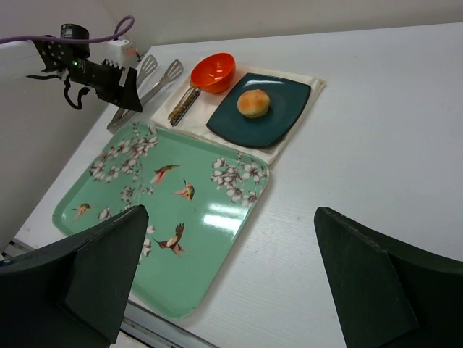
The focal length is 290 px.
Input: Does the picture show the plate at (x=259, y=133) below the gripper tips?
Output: no
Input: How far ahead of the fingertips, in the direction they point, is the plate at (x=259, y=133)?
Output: about 33.9 cm
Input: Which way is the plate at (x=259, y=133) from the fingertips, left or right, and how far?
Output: right: 5.6 cm
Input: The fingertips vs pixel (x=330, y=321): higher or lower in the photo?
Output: higher
